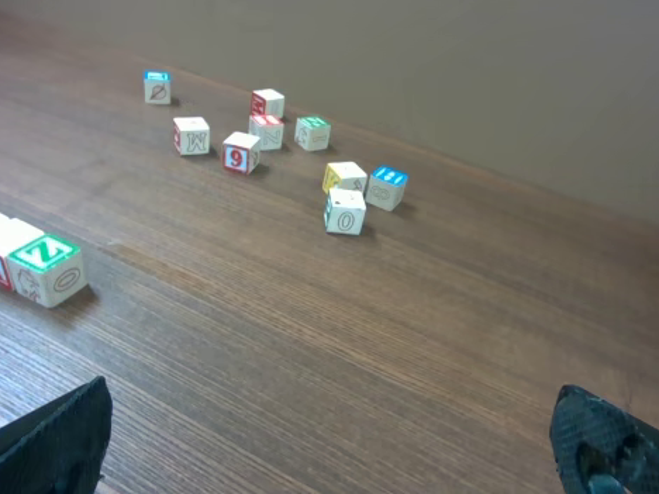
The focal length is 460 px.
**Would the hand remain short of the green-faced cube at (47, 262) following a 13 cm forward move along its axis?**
yes

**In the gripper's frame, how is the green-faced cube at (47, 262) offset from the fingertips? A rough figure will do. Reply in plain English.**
Shift 17 cm to the left, 6 cm down and 17 cm forward.

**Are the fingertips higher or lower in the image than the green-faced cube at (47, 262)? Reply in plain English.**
In the image, the fingertips appear lower than the green-faced cube at (47, 262).

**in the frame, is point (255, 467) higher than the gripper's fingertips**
No.

